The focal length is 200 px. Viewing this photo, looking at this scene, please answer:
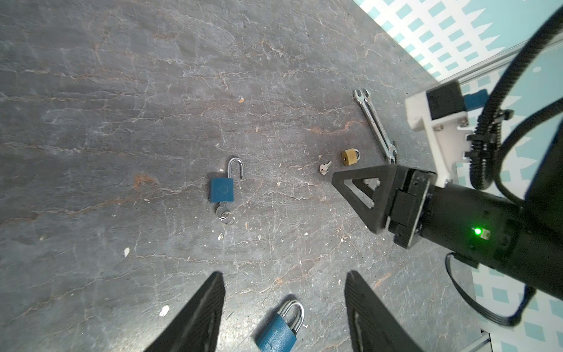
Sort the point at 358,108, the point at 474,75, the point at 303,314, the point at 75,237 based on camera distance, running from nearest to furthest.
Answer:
1. the point at 75,237
2. the point at 303,314
3. the point at 358,108
4. the point at 474,75

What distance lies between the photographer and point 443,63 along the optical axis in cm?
64.9

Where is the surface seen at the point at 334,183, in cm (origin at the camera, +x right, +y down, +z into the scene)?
(6.6, 0.8, 25.1)

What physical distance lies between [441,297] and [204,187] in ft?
1.806

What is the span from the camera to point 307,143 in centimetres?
30.6

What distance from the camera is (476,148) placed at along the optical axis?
0.576ft

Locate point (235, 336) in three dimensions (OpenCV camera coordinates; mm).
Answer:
(-47, 155, 214)

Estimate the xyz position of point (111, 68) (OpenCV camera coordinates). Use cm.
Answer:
(-16.1, -9.6, 18.8)

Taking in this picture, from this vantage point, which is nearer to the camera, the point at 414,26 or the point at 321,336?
the point at 321,336

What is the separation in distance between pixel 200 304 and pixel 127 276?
0.492 ft

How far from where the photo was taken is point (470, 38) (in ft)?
1.835

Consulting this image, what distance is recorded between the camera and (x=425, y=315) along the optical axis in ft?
1.334

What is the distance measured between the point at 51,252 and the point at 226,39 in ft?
0.862

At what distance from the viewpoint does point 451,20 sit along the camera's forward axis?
0.518 meters

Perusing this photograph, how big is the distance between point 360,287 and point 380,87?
0.479 meters

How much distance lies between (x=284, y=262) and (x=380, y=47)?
51.6 cm

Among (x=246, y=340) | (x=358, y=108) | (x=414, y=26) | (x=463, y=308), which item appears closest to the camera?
(x=246, y=340)

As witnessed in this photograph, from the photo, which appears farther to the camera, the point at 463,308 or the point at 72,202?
the point at 463,308

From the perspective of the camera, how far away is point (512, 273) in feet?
0.497

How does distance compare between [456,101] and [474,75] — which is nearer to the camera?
[456,101]

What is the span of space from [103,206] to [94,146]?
4.9cm

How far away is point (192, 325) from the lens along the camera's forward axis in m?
0.064

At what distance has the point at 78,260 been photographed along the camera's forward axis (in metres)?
0.161
